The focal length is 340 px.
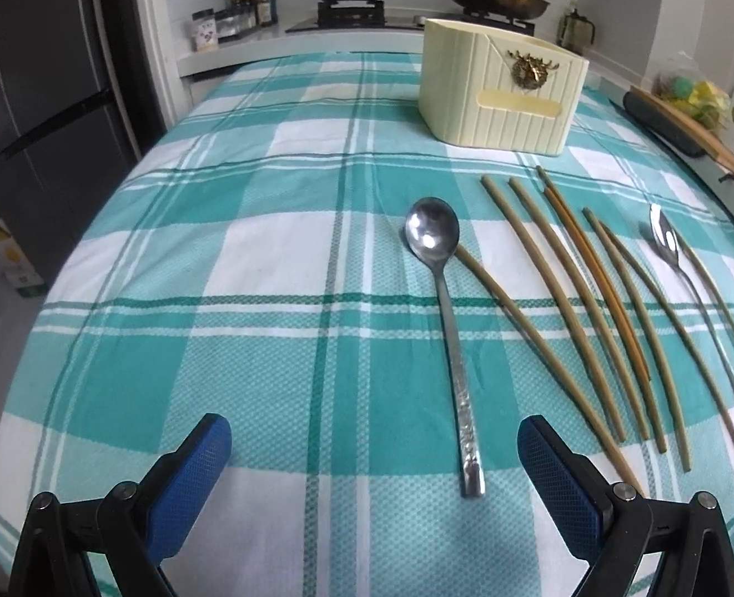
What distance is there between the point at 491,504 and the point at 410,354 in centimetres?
8.2

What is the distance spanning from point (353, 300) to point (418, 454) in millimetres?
89

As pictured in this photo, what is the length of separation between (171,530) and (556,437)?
0.365ft

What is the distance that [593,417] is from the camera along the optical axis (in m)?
0.139

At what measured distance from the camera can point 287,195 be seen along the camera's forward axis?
25.4cm

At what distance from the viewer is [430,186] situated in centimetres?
26.3

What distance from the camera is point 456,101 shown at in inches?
10.93

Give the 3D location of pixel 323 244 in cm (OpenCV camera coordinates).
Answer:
(-2.8, -3.5, 21.8)

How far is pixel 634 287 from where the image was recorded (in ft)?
0.634

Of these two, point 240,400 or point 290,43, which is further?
point 290,43

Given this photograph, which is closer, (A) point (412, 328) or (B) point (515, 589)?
(B) point (515, 589)

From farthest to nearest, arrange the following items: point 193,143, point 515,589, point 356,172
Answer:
point 193,143
point 356,172
point 515,589

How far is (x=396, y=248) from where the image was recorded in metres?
0.216

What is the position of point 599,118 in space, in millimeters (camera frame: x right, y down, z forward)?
(418, -337, 455)

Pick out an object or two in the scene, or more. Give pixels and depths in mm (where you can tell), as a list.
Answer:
- fridge (31, 118)
- cream utensil holder (503, 97): 269 mm
- slim steel spoon (452, 335): 172 mm

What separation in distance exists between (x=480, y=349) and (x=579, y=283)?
91 millimetres

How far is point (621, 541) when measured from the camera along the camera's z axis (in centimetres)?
4.3

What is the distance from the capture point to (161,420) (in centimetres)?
14.2
